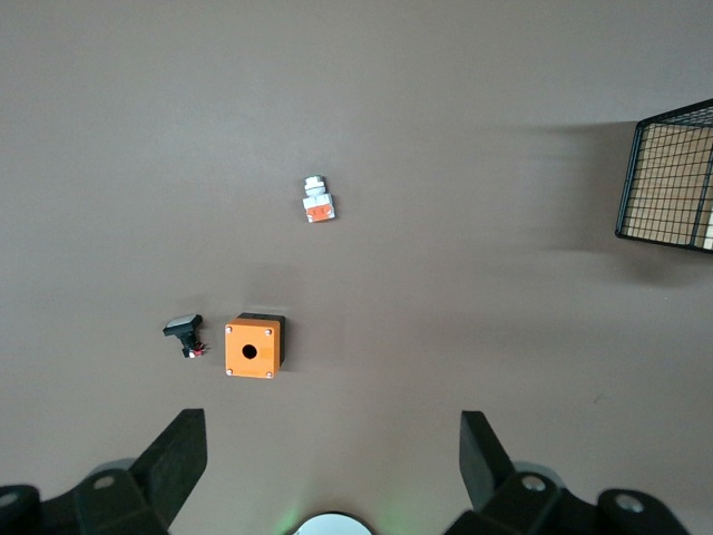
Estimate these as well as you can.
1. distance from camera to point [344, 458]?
I'd say 701 mm.
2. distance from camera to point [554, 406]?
I'd say 658 mm.
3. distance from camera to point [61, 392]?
I'd say 721 mm.
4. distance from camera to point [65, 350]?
I'd say 706 mm.
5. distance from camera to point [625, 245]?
I'd say 608 mm.
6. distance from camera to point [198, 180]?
I'd say 639 mm.
